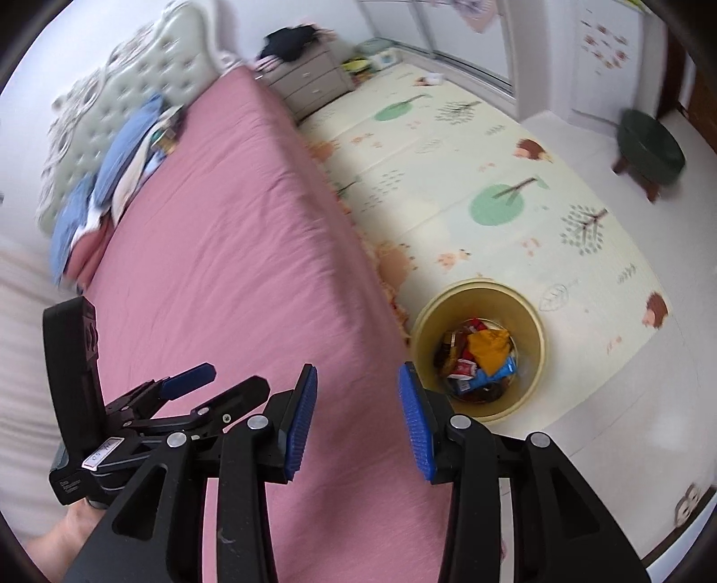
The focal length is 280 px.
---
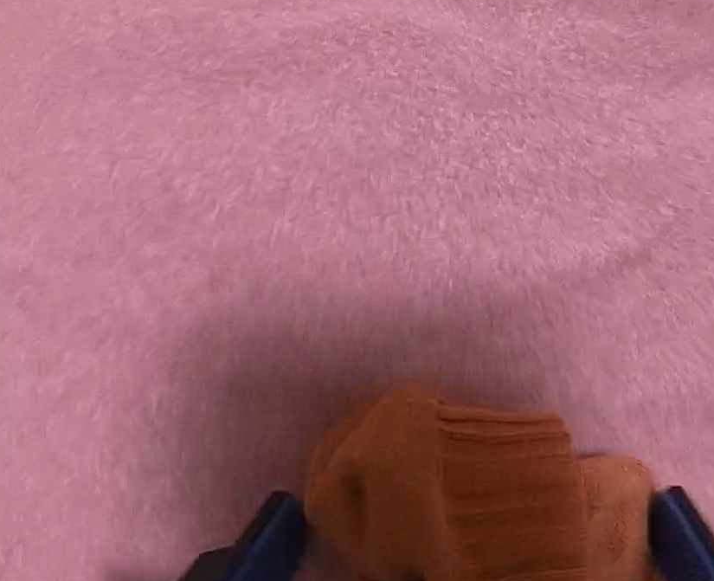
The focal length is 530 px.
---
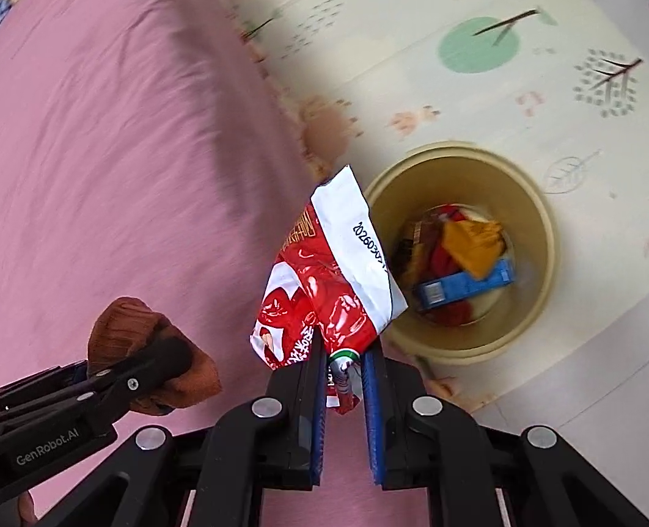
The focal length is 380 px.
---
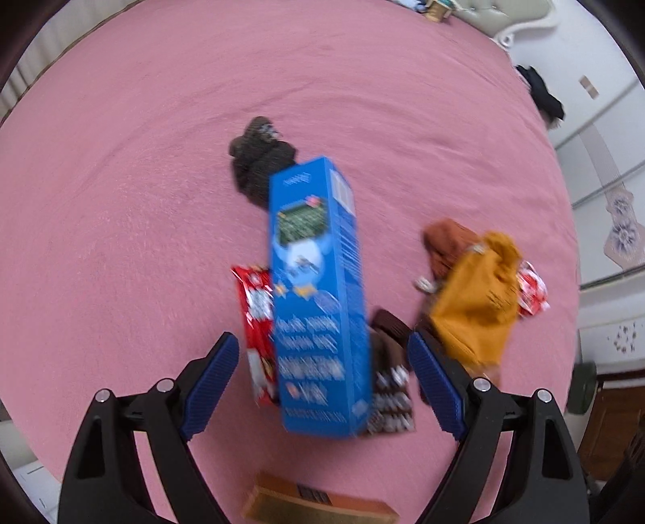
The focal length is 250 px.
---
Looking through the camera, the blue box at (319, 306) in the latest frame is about 12.7 centimeters away.
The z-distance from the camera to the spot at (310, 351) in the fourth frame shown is 12.4 centimeters.
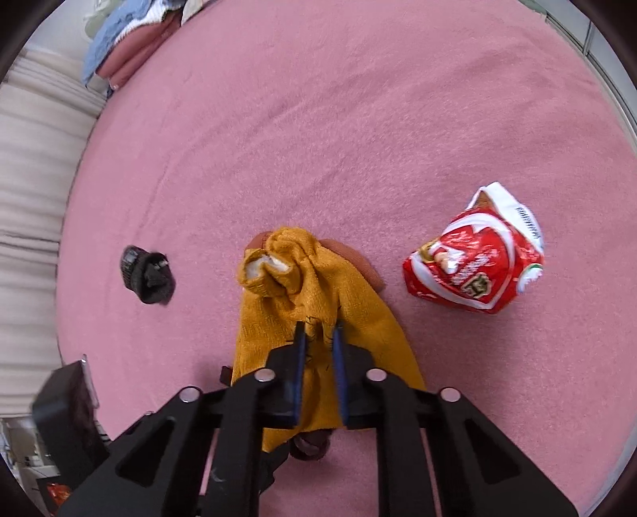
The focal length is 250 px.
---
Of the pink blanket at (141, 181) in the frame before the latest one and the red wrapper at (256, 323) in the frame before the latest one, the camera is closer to the red wrapper.
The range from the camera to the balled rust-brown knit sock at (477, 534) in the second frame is 8.0 centimeters.
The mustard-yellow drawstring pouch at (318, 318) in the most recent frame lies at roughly 11.6 centimeters from the camera.
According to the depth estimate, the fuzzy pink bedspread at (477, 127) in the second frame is 11.4 centimeters from the camera.
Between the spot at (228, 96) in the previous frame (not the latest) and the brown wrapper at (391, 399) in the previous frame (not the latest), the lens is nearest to the brown wrapper at (391, 399) in the previous frame (not the latest).
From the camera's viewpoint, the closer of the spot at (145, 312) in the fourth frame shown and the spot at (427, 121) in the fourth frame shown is the spot at (145, 312) in the fourth frame shown.
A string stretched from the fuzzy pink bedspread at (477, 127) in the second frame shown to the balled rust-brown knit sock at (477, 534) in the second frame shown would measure 8.4 centimeters.
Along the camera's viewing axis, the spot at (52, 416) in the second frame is 10.1 centimeters out.
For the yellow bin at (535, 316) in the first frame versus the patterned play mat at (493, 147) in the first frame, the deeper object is the patterned play mat.
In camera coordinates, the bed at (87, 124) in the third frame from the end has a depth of 34.9 centimeters.
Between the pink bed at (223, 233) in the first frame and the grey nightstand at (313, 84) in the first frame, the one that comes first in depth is the pink bed.
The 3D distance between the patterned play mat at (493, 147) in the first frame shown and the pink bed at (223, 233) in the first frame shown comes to 98.6 centimeters.
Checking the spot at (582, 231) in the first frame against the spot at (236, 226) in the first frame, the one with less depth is the spot at (236, 226) in the first frame.
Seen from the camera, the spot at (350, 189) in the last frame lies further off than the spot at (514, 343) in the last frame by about 5.3 centimeters.
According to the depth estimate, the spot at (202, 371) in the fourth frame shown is 7.7 centimeters from the camera.
